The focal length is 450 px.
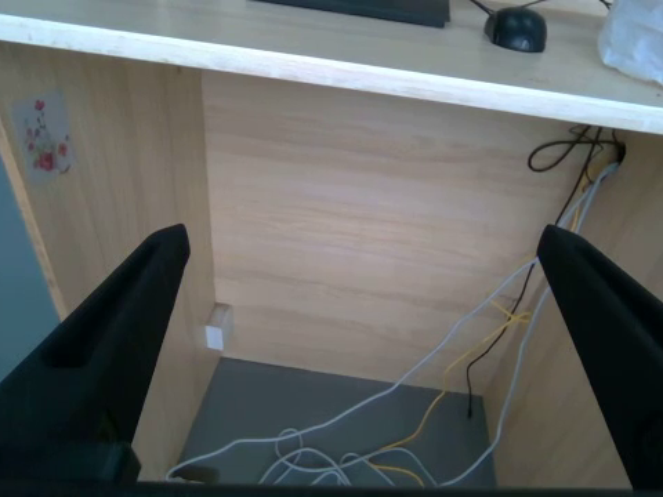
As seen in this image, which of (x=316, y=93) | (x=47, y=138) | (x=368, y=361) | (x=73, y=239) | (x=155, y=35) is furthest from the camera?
(x=368, y=361)

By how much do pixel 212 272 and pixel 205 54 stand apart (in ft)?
2.54

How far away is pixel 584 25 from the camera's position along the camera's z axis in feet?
1.80

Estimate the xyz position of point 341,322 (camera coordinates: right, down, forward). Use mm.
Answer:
(21, 184, 1109)

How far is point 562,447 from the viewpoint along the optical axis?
792 mm

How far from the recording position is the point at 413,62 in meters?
0.33

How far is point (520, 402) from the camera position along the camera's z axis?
969mm

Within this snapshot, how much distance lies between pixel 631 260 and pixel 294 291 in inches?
26.45

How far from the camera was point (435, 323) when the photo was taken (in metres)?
1.08

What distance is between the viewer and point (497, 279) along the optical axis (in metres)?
0.98

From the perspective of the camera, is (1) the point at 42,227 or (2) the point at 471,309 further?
(2) the point at 471,309

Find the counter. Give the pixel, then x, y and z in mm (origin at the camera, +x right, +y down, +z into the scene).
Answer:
(348, 207), at (31, -81, 916)

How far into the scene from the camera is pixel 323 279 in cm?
103.3

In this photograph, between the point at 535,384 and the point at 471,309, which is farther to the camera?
the point at 471,309

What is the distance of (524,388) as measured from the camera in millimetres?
956

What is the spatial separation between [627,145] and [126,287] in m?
0.84

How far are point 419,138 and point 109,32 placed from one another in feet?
1.97

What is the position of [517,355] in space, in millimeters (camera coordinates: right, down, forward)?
(414, 242, 1007)
